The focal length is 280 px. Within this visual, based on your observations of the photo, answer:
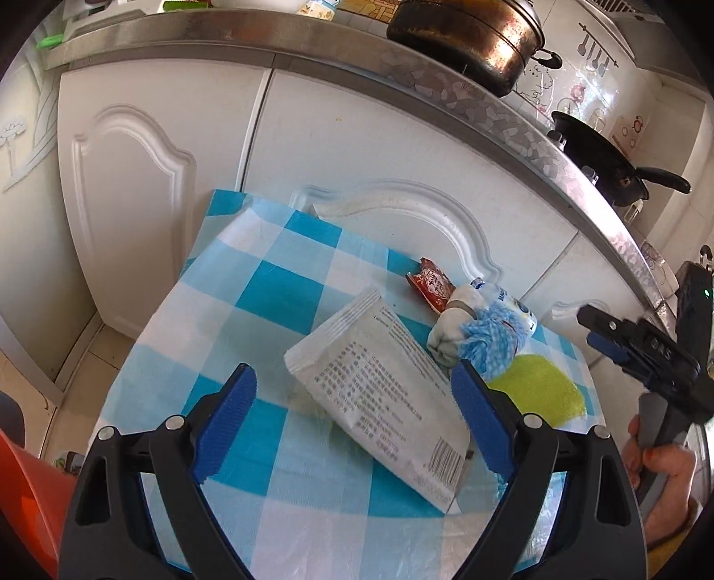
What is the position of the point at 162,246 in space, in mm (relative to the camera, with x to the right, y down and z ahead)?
(-285, -66, 333)

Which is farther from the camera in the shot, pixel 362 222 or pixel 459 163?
pixel 362 222

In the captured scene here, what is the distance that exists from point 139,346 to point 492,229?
354 mm

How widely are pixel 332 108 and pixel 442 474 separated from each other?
0.982 ft

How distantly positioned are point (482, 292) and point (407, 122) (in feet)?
0.610

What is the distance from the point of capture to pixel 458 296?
24.7 cm

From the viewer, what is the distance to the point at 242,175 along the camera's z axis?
26.6 centimetres

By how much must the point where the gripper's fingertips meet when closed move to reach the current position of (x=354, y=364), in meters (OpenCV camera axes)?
(0.001, 0.003, 0.008)

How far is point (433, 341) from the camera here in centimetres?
21.9

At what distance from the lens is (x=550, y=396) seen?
171mm

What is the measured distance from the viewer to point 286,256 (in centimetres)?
23.4

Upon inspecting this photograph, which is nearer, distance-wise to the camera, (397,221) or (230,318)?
(230,318)

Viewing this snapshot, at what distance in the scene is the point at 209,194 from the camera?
10.98 inches

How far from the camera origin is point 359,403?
0.128m

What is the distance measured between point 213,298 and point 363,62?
8.60 inches

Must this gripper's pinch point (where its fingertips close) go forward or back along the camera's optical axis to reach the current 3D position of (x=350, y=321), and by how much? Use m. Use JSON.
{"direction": "forward", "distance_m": 0.030}

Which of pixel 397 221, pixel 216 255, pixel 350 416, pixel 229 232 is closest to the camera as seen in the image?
pixel 350 416

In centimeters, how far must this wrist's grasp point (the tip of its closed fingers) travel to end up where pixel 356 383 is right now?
1.2

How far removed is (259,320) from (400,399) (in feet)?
0.347

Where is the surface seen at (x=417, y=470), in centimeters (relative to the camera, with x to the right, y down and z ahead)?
(3.4, 9.5, 12.0)

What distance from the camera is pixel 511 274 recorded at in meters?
0.330

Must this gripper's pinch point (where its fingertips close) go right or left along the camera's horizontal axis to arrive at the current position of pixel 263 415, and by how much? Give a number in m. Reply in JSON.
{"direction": "left", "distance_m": 0.050}

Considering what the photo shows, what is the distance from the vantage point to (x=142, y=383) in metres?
0.114

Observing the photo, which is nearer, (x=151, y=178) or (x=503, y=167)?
(x=503, y=167)

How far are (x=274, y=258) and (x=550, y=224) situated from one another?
323mm

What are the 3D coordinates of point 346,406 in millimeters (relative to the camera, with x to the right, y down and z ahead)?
(-3, 55, 123)

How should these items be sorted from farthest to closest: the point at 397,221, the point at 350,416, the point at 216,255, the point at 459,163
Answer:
the point at 397,221 > the point at 459,163 > the point at 216,255 > the point at 350,416
